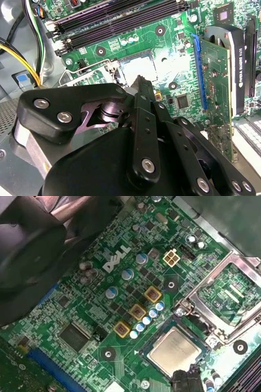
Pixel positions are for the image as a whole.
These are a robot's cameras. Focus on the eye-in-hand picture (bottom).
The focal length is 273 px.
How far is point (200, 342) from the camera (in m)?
0.215
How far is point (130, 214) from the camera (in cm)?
21.6
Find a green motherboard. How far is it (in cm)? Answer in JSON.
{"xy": [88, 306], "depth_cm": 21.7}
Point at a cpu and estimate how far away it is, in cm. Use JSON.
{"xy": [174, 349], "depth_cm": 21.1}
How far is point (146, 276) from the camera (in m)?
0.216
